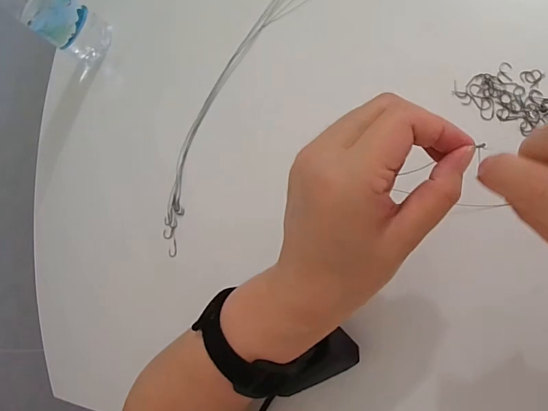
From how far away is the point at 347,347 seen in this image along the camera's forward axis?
0.923ft

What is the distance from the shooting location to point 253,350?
0.230 metres

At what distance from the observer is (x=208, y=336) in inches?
9.77

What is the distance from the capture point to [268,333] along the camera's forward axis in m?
0.225

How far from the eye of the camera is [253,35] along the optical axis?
1.234 feet

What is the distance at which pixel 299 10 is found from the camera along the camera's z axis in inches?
13.94
